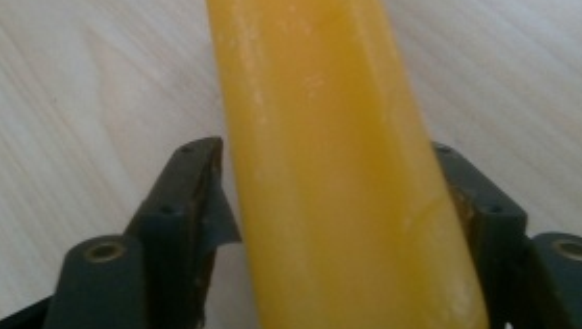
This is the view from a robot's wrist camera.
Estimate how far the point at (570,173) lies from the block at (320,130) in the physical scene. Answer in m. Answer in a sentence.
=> The actual distance between the block at (320,130) and the point at (570,173) is close to 0.105 metres.
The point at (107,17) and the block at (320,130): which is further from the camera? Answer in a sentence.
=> Of the point at (107,17) and the block at (320,130), the one with the larger depth is the point at (107,17).
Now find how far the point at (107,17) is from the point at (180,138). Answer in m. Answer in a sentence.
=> The actual distance between the point at (180,138) and the point at (107,17) is close to 0.057 metres.
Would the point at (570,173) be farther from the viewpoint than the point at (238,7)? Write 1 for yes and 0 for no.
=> 1
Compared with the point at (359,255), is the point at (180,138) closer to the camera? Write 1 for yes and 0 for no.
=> 0
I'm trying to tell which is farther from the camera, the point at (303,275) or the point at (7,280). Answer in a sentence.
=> Given the point at (303,275) and the point at (7,280), the farther one from the lens is the point at (7,280).
